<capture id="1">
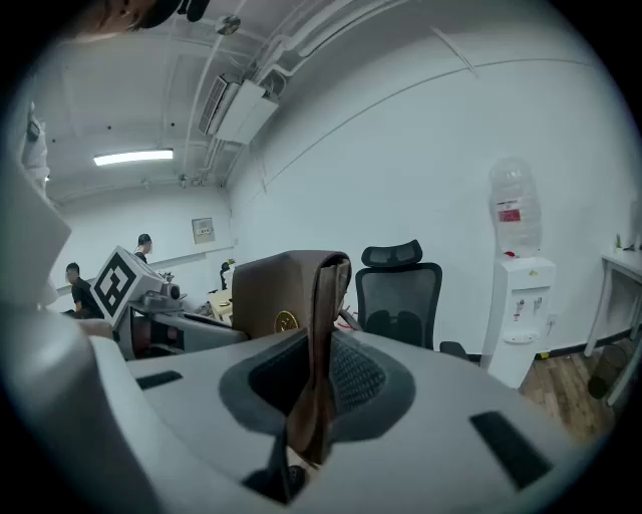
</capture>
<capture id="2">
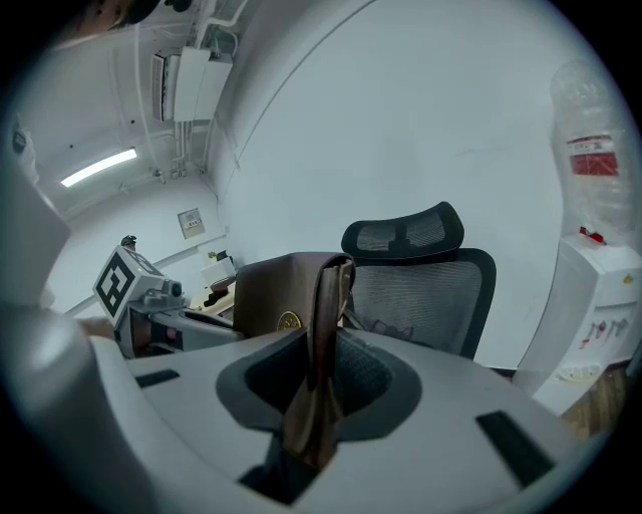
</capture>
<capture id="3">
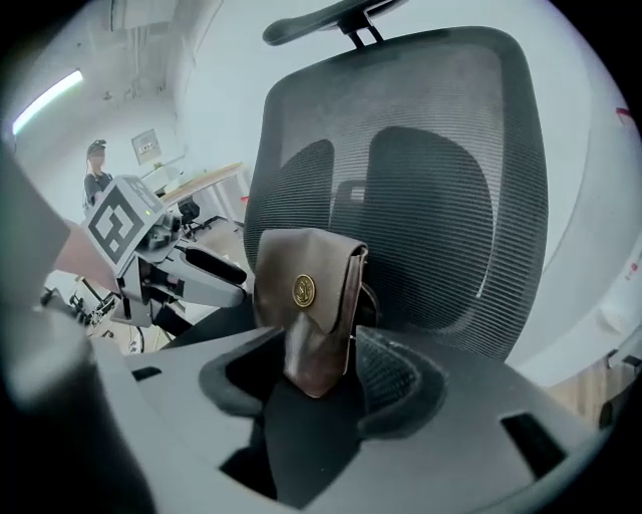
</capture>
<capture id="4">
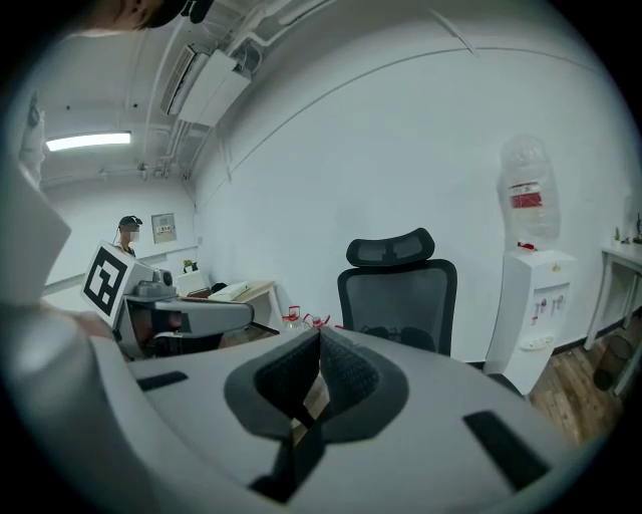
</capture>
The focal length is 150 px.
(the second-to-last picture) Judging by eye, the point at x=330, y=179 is 0.6 ft from the camera.
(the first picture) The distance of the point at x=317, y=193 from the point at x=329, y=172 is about 0.8 ft.
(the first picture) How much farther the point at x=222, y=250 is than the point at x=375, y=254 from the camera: 7.3 ft.
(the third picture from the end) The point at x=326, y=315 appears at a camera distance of 0.3 ft.
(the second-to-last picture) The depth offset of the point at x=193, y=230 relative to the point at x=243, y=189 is 3.7 ft.
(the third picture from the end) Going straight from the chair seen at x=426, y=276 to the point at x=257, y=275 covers 1.6 ft.
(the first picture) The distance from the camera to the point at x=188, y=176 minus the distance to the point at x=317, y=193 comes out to 2.9 ft.
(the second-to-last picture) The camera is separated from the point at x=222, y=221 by 7.9 ft.
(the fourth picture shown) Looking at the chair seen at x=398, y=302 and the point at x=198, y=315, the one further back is the chair seen at x=398, y=302.
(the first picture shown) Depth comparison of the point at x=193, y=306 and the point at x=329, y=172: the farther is the point at x=193, y=306.
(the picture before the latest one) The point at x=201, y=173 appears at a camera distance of 2.7 ft.
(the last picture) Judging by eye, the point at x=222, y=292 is 3.6 ft from the camera.
